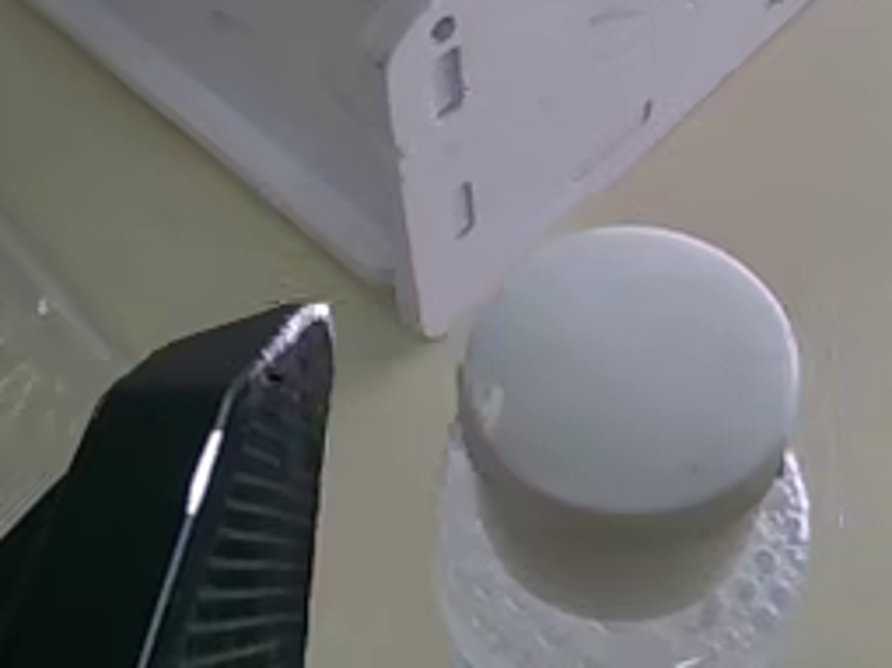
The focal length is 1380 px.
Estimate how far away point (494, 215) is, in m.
0.210
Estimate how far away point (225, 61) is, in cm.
21.9
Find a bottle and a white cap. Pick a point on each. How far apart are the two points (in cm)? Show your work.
Bottle: pixel (624, 491), depth ≈ 8.8 cm
White cap: pixel (631, 368), depth ≈ 9.4 cm
Gap across the image ≈ 0.7 cm
Depth gap = 9.4 - 8.8 = 0.6 cm
Distance = √(gap across the image² + depth gap²) = √(0.7² + 0.6²) = 0.9 cm
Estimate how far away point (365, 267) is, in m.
0.218
